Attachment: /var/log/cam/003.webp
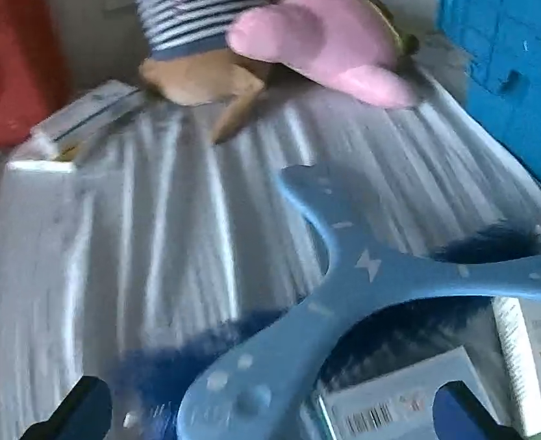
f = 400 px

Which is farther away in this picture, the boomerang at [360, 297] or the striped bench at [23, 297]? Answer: The striped bench
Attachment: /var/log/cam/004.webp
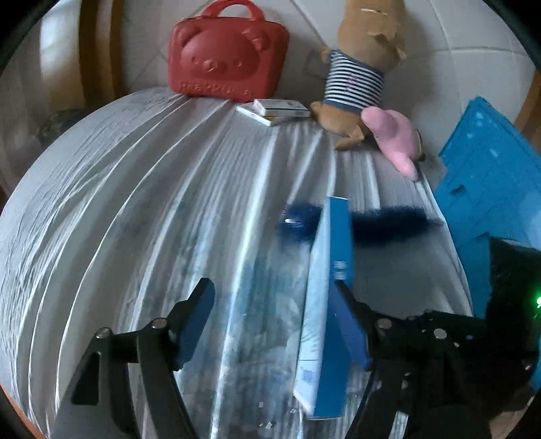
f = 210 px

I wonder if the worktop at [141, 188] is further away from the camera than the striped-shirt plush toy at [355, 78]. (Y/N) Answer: N
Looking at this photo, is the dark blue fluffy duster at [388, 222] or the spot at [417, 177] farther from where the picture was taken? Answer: The spot at [417, 177]
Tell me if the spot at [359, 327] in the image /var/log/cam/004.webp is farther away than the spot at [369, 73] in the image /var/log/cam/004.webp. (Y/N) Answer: N
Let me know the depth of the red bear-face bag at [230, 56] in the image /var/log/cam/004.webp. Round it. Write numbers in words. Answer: Thirty-four centimetres
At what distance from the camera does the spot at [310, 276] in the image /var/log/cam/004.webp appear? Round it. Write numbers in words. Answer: Twenty-two centimetres
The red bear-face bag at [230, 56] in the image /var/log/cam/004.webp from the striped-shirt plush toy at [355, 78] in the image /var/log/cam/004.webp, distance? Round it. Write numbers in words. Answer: Twenty-eight centimetres
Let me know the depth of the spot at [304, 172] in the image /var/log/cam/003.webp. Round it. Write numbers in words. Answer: Thirty-five centimetres
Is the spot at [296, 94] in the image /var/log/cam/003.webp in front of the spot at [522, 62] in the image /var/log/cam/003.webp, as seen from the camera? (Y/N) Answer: N
